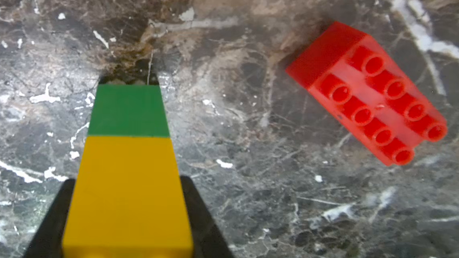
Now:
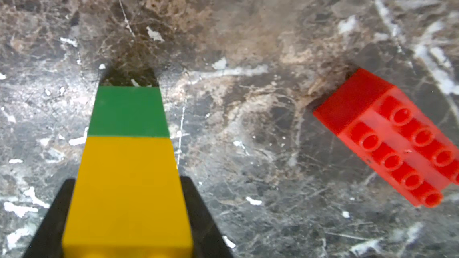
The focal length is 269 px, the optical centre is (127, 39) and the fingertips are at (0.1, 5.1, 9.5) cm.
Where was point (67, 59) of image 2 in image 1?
[23, 7]
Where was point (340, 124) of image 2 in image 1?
[311, 77]
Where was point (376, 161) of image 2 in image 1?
[346, 116]
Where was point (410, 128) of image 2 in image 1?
[382, 79]
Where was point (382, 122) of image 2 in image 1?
[353, 74]
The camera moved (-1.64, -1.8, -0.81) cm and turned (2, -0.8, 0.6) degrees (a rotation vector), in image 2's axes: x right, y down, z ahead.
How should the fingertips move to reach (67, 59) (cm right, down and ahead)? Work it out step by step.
In image 1: (23, 7)
Lens distortion: small, but non-square pixels can throw off triangulation
Depth: about 13.3 cm
Right of the camera = (x - centre x) * depth / focal length = (67 - 127) * 13.3 / 269 = -3.0 cm
Down from the camera = (y - centre y) * depth / focal length = (59 - 39) * 13.3 / 269 = 1.0 cm
From the fingertips = (right, down, depth) - fingertips = (-3.0, 1.0, 13.3) - (0.1, 5.1, 9.5) = (-3.1, -4.1, 3.8) cm
Between the fingers? no
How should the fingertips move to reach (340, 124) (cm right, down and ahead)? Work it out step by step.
In image 1: (311, 77)
Lens distortion: small, but non-square pixels can throw off triangulation
Depth: about 12.7 cm
Right of the camera: about 10.1 cm
Down from the camera: about 3.7 cm
From the fingertips = (right, down, depth) - fingertips = (10.1, 3.7, 12.7) - (0.1, 5.1, 9.5) = (10.0, -1.4, 3.2) cm
Between the fingers? no
